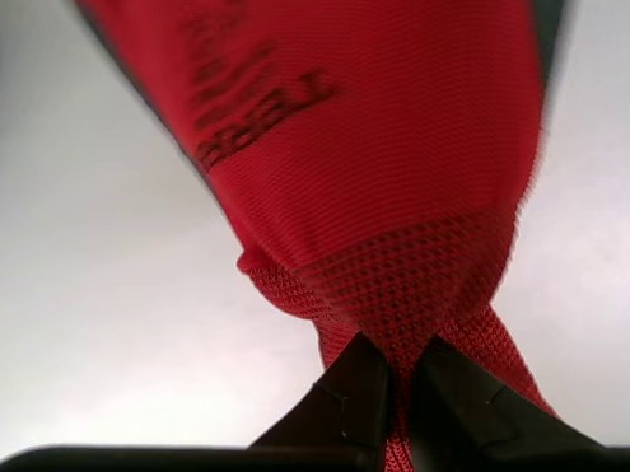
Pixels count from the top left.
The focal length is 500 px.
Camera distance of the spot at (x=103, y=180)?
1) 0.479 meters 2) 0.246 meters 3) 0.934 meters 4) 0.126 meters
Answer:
2
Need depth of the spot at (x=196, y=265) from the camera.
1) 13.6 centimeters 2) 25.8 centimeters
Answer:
2
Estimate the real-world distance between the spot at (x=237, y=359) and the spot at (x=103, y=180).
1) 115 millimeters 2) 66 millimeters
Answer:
1
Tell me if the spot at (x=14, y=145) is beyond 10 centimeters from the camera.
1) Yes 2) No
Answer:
1
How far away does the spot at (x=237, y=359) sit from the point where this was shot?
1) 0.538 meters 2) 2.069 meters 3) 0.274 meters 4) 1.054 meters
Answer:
3
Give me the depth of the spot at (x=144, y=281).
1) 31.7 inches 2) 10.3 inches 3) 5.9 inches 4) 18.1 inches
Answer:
2
